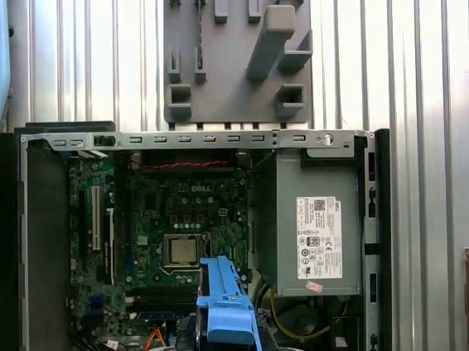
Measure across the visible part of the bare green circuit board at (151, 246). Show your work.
True span: about 24.3 cm
Endpoints: (70, 247), (248, 245)
Apparent span = sqrt((248 - 70)^2 + (247 - 245)^2) = 178 px
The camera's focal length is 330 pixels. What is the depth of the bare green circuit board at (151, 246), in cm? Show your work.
Distance from the camera = focal length * true span / apparent span = 330 * 24.3 / 178 = 45.1 cm
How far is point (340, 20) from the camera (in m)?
0.469
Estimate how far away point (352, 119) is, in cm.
46.7
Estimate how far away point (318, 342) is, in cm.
43.6
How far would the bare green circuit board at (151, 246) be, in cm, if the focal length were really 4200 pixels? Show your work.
Distance from the camera = focal length * true span / apparent span = 4200 * 24.3 / 178 = 573.4 cm
